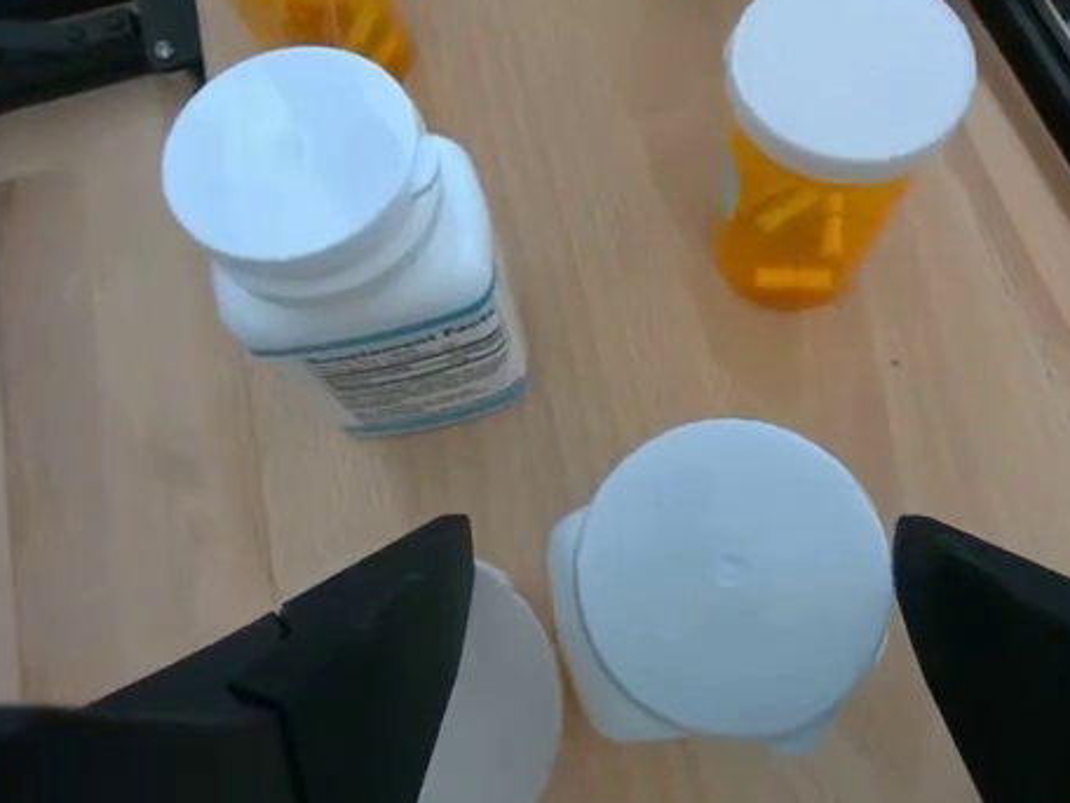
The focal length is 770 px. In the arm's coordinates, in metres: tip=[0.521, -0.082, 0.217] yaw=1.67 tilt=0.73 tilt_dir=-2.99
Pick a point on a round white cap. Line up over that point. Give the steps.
Round white cap: pixel (733, 564)
Where the gripper would land: (695, 543)
Offset right in the picture ≈ 0.003 m
Offset up in the picture ≈ -0.005 m
Picture right, in the arm's axes = (cos(yaw), sin(yaw)) = (cos(1.67), sin(1.67)) = (-0.099, 0.995)
Picture up, in the arm's axes = (-sin(yaw), cos(yaw)) = (-0.995, -0.099)
Move = offset right · picture right + offset up · picture up = 0.003 · (-0.099, 0.995) + (-0.005) · (-0.995, -0.099) = (0.005, 0.003) m
Target = tip + move = (0.521, -0.082) + (0.005, 0.003) = (0.526, -0.079) m
Distance to move = √(0.005² + 0.003²) = 0.006 m
Lined up to begin with (within 0.02 m)? 0.006 < 0.02, so yes
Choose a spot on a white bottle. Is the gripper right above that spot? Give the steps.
White bottle: pixel (327, 198)
Where the gripper would land: (695, 543)
Offset right in the picture ≈ -0.054 m
Offset up in the picture ≈ 0.048 m
Picture right, in the arm's axes = (cos(yaw), sin(yaw)) = (cos(1.67), sin(1.67)) = (-0.099, 0.995)
Picture up, in the arm's axes = (-sin(yaw), cos(yaw)) = (-0.995, -0.099)
Move = offset right · picture right + offset up · picture up = -0.054 · (-0.099, 0.995) + 0.048 · (-0.995, -0.099) = (-0.042, -0.058) m
Target = tip + move = (0.521, -0.082) + (-0.042, -0.058) = (0.479, -0.140) m
Distance to move = √((-0.042)² + (-0.058)²) = 0.072 m
Lined up (within 0.02 m)? 0.072 ≥ 0.02, so no
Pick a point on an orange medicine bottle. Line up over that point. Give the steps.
Orange medicine bottle: pixel (848, 55)
Where the gripper would land: (695, 543)
Offset right in the picture ≈ 0.031 m
Offset up in the picture ≈ 0.090 m
Picture right, in the arm's axes = (cos(yaw), sin(yaw)) = (cos(1.67), sin(1.67)) = (-0.099, 0.995)
Picture up, in the arm's axes = (-sin(yaw), cos(yaw)) = (-0.995, -0.099)
Move = offset right · picture right + offset up · picture up = 0.031 · (-0.099, 0.995) + 0.090 · (-0.995, -0.099) = (-0.093, 0.022) m
Target = tip + move = (0.521, -0.082) + (-0.093, 0.022) = (0.428, -0.060) m
Distance to move = √((-0.093)² + 0.022²) = 0.096 m
Lined up to begin with (within 0.02 m)? 0.096 ≥ 0.02, so no
